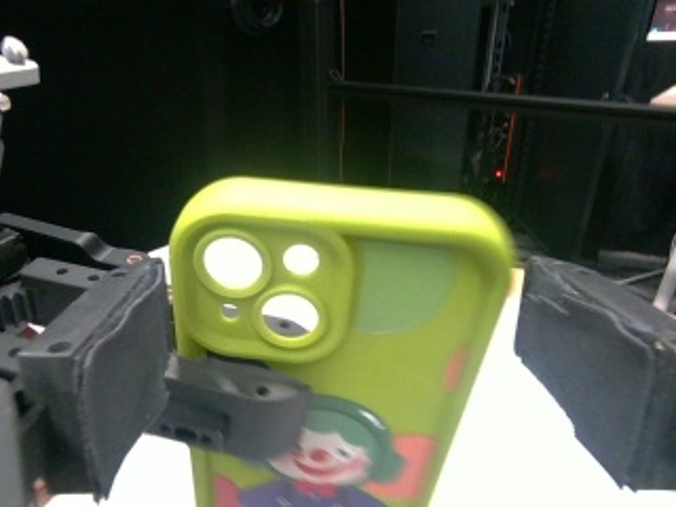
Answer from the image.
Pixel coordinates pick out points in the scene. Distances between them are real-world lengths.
distance from pixel (615,311) to pixel (345,106)	60 in
camera-to-pixel (345,106) distance	61 in
true distance pixel (641,231) to pixel (508,271)	84 in
pixel (641,231) distance to camera	74 in
pixel (615,311) depth estimate	4 in
3D dist pixel (165,36) to pixel (218,83)	7 in
